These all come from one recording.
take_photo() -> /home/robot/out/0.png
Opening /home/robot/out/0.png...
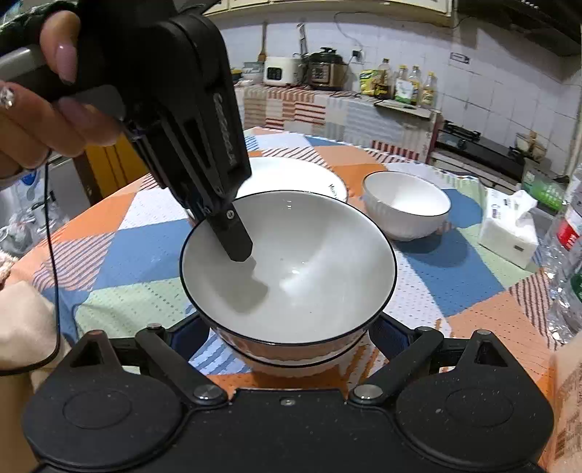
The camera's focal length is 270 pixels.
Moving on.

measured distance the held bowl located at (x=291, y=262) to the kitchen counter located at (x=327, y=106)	53.6 inches
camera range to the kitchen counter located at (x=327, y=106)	50.0 inches
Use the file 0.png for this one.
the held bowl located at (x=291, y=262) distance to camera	6.6 inches
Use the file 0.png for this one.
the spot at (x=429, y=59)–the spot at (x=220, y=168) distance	69.1 inches
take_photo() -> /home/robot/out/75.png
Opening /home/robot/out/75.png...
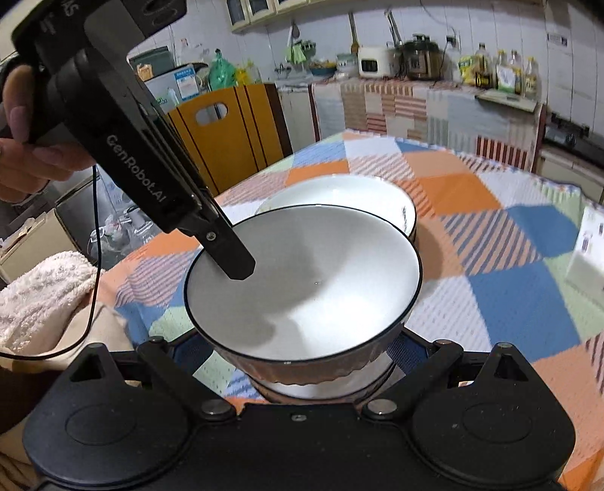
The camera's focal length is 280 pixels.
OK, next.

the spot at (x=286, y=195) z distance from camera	15.8 inches
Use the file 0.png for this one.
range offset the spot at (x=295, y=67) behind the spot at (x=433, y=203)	43.5 inches
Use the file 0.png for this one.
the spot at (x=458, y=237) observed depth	13.7 inches
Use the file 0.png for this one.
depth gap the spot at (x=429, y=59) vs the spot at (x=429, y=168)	23.6 inches
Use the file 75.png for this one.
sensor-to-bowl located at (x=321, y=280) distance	7.0 inches
